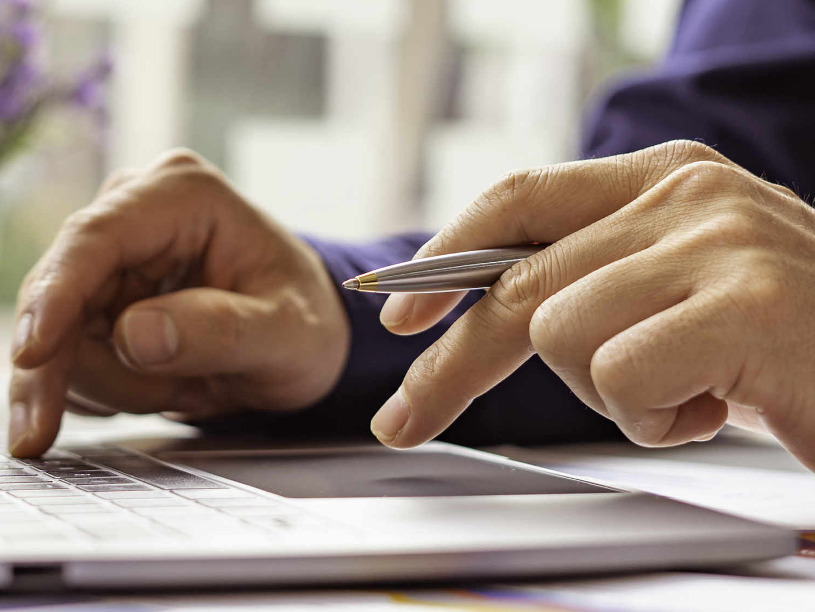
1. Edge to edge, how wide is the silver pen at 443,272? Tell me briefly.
9 millimetres wide.
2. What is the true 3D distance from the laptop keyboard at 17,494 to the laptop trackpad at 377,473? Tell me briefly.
I'd say 105 millimetres.
